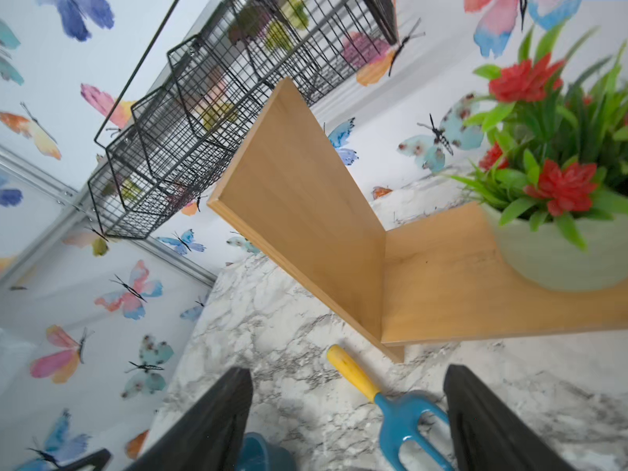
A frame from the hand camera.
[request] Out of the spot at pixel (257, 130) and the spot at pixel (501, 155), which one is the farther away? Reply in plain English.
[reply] Between the spot at pixel (257, 130) and the spot at pixel (501, 155), the object deeper in the scene is the spot at pixel (257, 130).
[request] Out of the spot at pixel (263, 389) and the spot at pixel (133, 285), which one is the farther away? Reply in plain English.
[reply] Between the spot at pixel (263, 389) and the spot at pixel (133, 285), the object deeper in the scene is the spot at pixel (133, 285).
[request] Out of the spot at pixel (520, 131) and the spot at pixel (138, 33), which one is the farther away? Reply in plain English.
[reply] Between the spot at pixel (520, 131) and the spot at pixel (138, 33), the object deeper in the scene is the spot at pixel (138, 33).
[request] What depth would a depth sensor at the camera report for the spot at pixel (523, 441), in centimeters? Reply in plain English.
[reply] Looking through the camera, the spot at pixel (523, 441) is about 5.7 cm away.
